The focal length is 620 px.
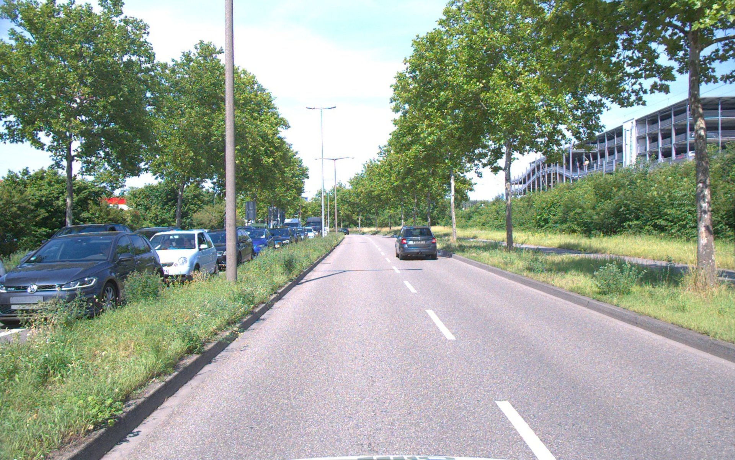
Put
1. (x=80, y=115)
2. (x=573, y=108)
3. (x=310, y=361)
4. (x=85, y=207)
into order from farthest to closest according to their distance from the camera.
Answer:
1. (x=85, y=207)
2. (x=573, y=108)
3. (x=80, y=115)
4. (x=310, y=361)

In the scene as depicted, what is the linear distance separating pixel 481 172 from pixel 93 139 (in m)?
25.5

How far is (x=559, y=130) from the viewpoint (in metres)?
24.9

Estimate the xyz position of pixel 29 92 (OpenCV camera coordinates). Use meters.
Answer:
(-12.62, -4.67, 22.67)

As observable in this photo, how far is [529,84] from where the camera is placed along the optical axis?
23.2m

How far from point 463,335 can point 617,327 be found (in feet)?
7.80

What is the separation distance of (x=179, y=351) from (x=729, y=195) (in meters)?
27.8

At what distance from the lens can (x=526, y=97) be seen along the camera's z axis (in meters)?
21.4

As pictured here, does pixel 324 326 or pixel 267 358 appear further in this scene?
pixel 324 326

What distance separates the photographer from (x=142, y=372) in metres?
5.35

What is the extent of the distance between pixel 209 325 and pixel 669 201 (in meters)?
33.1

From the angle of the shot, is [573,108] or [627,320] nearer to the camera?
[627,320]

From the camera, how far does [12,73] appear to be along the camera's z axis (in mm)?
21968

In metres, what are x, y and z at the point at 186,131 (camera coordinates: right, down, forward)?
(-10.81, -5.22, 35.66)

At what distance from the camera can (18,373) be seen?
16.6 feet

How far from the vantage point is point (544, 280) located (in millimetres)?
14551

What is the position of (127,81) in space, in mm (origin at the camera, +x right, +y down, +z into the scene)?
(-9694, -5446, 24380)

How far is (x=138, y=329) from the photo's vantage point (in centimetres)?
699

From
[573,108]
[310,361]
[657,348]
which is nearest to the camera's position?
[310,361]

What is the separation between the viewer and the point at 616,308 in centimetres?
1037

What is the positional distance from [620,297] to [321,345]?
5723 mm

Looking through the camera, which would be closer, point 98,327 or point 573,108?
point 98,327

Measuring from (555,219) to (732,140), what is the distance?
62.5ft
